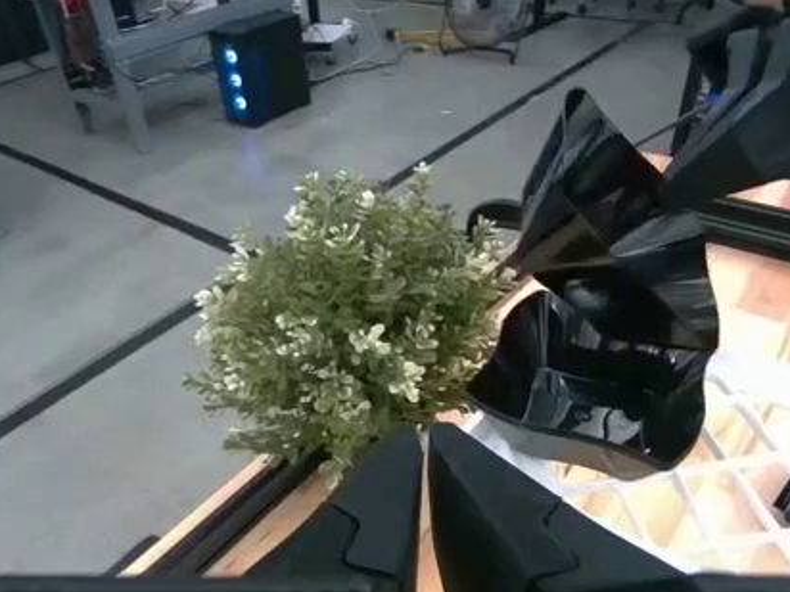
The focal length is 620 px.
Which way should the end effector shift to line up with the plant, left or right? Answer in a sentence.
The answer is left.
Advance the TCP 30 centimetres along its approach direction: would it remain short of the plant?
no
